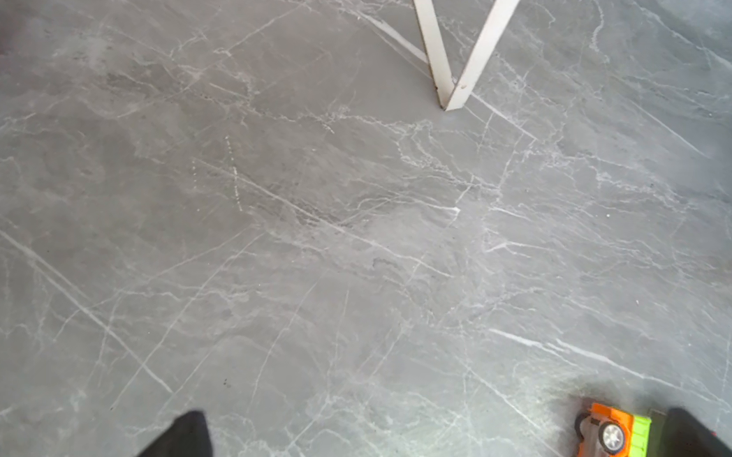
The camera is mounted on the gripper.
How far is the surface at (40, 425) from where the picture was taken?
25.0 centimeters
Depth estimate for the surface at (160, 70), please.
27.6 centimeters
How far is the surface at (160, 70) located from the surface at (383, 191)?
13.9 centimeters
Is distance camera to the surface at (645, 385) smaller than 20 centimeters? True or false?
false
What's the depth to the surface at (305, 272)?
26.6 centimeters
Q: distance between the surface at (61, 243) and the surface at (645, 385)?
32.4 centimeters
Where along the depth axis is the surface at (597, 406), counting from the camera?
25.5 centimeters
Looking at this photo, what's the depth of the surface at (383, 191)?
27.5 centimeters
